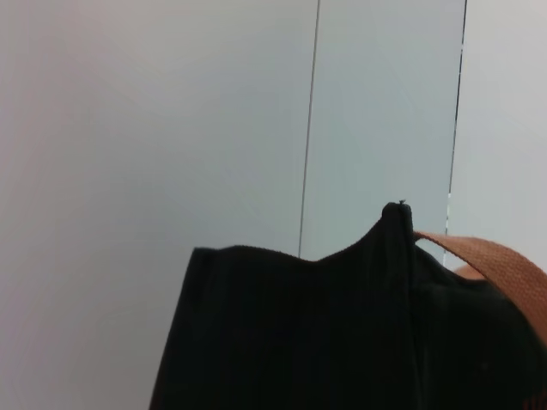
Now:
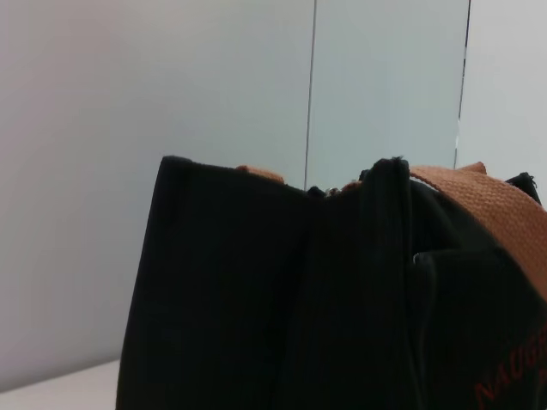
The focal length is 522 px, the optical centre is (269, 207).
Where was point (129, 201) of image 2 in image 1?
[109, 286]
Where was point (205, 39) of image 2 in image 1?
[202, 113]
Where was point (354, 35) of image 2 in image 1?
[351, 112]
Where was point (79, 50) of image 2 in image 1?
[67, 123]
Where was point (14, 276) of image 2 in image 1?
out of view
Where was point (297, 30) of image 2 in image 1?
[296, 106]
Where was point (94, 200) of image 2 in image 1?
[70, 286]
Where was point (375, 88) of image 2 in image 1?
[370, 164]
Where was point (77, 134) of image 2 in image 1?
[58, 213]
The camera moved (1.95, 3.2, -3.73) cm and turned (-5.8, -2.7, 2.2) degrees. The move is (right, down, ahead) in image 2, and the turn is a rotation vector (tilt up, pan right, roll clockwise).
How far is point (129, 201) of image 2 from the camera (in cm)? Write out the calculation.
In image 1: (109, 286)
Lens distortion: small
Without the rotation = (109, 286) rotated by (5.8, 2.7, -2.2) degrees = (139, 237)
Disparity in y = 237 - 201 = 36 px
Pixels from centre = 237 - 207 = 30 px
Depth = (focal length · move down - pixels from centre · move ahead) / disparity = (522 · 3.2 - 30 · (-3.73)) / 36 = (1670.4 - (-111.9)) / 36 = 1782.3 / 36 = 49.5 cm
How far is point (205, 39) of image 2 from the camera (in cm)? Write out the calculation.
In image 1: (202, 113)
Lens distortion: small
Without the rotation = (202, 113) rotated by (5.8, 2.7, -2.2) degrees = (221, 60)
Disparity in y = 60 - 39 = 21 px
Pixels from centre = 60 - 207 = -147 px
Depth = (focal length · move down - pixels from centre · move ahead) / disparity = (522 · 3.2 - (-147) · (-3.73)) / 21 = (1670.4 - 548.31) / 21 = 1122.09 / 21 = 53.4 cm
